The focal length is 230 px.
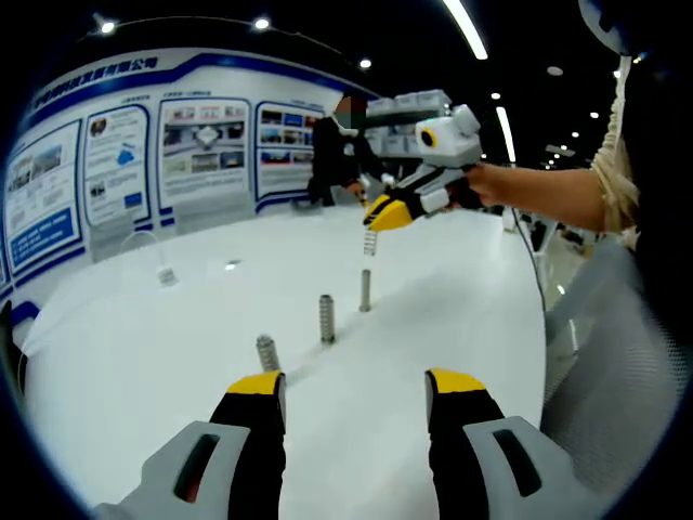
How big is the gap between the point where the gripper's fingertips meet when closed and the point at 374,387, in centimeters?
9.3

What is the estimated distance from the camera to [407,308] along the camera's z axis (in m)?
0.316

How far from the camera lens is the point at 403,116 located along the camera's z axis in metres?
2.361

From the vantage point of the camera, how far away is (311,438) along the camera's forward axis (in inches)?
5.41

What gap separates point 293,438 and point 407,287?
294 mm

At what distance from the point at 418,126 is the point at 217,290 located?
1.338 feet

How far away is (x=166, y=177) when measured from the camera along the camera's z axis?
139.2 cm

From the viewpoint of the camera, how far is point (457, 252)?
557mm

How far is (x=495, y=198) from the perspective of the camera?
0.263m

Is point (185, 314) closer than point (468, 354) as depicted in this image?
No

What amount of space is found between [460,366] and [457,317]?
0.313ft

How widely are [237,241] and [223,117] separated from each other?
5.969 feet

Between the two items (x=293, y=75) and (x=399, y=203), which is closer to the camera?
(x=399, y=203)

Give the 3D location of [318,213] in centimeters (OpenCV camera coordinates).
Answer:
(-15.6, -25.3, 110.7)

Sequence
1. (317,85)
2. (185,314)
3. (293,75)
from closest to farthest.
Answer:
(185,314)
(293,75)
(317,85)

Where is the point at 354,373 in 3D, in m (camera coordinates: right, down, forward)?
(0.004, 0.105, 0.206)

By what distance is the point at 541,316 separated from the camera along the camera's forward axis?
264mm

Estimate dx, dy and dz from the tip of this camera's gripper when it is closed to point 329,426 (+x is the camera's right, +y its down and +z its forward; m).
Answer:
(-0.020, 0.069, 0.034)

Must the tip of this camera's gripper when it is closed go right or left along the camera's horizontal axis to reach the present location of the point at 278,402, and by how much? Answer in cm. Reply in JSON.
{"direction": "left", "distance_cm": 3.3}

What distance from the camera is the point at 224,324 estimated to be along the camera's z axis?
0.881ft

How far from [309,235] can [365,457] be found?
643 mm

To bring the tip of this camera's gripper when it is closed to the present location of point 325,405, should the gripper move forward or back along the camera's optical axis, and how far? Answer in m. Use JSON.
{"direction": "forward", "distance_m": 0.053}

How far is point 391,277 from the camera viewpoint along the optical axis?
41.6cm

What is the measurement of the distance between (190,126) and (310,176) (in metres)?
1.539

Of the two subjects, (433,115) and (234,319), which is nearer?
(234,319)

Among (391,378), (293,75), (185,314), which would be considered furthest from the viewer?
(293,75)

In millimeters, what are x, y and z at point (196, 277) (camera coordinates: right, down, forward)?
(-321, 26, 402)
